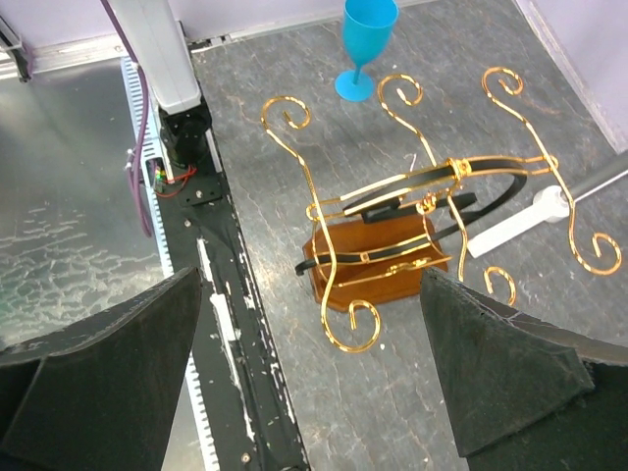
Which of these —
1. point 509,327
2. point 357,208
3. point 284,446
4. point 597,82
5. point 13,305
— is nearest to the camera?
point 509,327

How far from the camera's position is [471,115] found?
2.358 feet

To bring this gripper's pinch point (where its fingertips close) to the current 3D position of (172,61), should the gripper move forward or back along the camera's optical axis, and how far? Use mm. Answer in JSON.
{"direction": "forward", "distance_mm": 294}

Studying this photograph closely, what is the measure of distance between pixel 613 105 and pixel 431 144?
0.35 m

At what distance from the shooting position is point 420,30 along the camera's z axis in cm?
78.8

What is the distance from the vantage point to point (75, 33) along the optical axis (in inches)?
28.07

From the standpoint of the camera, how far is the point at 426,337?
0.57 m

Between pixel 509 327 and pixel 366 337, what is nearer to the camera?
pixel 509 327

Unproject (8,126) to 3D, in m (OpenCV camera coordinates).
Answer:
(-0.531, -0.192, 0.659)

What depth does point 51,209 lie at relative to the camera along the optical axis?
609mm

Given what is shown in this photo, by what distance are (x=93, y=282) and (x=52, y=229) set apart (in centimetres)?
11.6

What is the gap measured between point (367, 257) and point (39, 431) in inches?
20.65

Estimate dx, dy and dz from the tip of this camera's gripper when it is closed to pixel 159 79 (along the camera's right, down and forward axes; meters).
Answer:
(-0.184, -0.205, 0.307)

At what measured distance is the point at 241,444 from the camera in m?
0.51

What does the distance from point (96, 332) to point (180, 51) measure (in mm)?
438

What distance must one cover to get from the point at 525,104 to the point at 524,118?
3.8 cm

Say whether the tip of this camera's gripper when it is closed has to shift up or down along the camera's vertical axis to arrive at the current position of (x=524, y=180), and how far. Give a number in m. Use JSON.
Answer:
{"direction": "up", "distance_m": 0.079}

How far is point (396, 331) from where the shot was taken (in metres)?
0.57

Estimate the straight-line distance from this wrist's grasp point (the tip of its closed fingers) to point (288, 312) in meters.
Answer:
0.44

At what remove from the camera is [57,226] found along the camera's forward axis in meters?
0.60

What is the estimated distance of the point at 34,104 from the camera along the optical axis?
67.8 centimetres

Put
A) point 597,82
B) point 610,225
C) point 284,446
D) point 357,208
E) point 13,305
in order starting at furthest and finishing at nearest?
1. point 597,82
2. point 610,225
3. point 13,305
4. point 284,446
5. point 357,208

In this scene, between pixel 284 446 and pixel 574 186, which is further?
pixel 574 186

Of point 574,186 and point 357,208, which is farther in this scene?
point 574,186

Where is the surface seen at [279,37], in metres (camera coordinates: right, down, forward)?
(-0.070, -0.398, 0.763)

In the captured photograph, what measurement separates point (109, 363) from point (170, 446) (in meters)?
0.51

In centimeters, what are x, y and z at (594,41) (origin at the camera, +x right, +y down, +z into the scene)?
(52.0, -36.2, 70.5)
